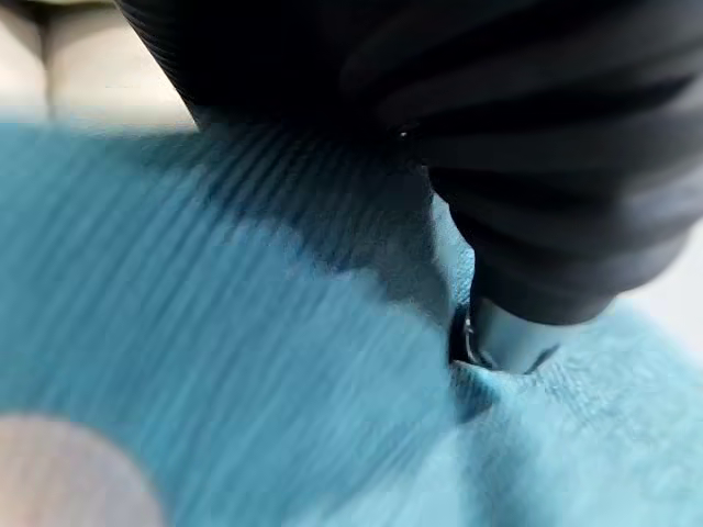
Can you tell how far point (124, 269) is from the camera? It's about 0.065 m away.
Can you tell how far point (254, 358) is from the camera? It's about 0.072 m away.
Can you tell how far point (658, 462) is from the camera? It's about 0.113 m away.
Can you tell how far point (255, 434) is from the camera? It's about 0.071 m away.
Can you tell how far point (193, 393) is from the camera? It's about 0.067 m away.
